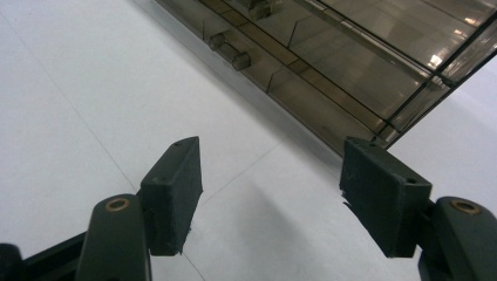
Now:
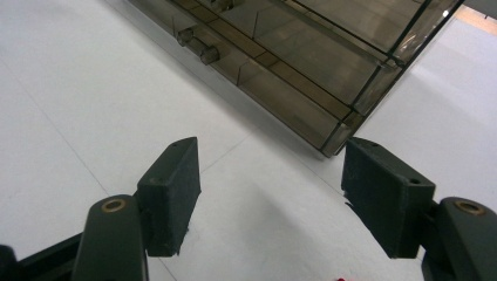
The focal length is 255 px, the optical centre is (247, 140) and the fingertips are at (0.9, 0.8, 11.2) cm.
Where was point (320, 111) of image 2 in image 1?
[354, 123]
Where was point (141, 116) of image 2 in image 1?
[171, 119]
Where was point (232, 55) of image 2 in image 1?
[264, 62]
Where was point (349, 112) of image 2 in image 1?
[385, 127]
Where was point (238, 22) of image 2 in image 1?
[273, 30]
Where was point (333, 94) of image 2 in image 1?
[369, 107]
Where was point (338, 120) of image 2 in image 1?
[373, 133]
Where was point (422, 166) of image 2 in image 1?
[449, 183]
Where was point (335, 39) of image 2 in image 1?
[377, 52]
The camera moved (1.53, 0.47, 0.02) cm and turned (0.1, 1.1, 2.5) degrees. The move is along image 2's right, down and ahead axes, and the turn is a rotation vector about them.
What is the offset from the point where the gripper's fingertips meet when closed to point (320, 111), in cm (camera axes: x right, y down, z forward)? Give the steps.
In image 1: (354, 123)
Lens distortion: small
Without the rotation = (354, 123) rotated by (-0.1, -1.1, -2.5) degrees = (347, 119)
Shift in x = 347 - 320 = 27 px
Pixels from centre = 347 - 247 = 100 px
Depth = (focal length * move right - pixels from centre * move ahead) / shift = (255 * 1.53 - 100 * 0.02) / 27 = (390.15 - 2) / 27 = 388.15 / 27 = 14.4 cm
Right of the camera = (x - centre x) * depth / focal length = (320 - 247) * 14.4 / 255 = 4.1 cm
Down from the camera = (y - centre y) * depth / focal length = (111 - 140) * 14.4 / 255 = -1.6 cm
From the fingertips = (right, down, depth) - fingertips = (4.1, -1.6, 14.4) - (0.9, 0.8, 11.2) = (3.2, -2.4, 3.2) cm
Between the fingers? no
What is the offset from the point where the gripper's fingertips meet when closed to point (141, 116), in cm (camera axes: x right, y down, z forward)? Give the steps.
In image 1: (171, 119)
Lens distortion: small
Without the rotation = (171, 119) rotated by (-0.1, -1.1, -2.5) degrees = (165, 123)
Shift in x = 165 - 141 = 24 px
Pixels from centre = 165 - 247 = -82 px
Depth = (focal length * move right - pixels from centre * move ahead) / shift = (255 * 1.53 - (-82) * 0.02) / 24 = (390.15 - (-1.64)) / 24 = 391.79 / 24 = 16.3 cm
Right of the camera = (x - centre x) * depth / focal length = (141 - 247) * 16.3 / 255 = -6.8 cm
Down from the camera = (y - centre y) * depth / focal length = (116 - 140) * 16.3 / 255 = -1.5 cm
From the fingertips = (right, down, depth) - fingertips = (-6.8, -1.5, 16.3) - (0.9, 0.8, 11.2) = (-7.7, -2.3, 5.1) cm
Between the fingers? no
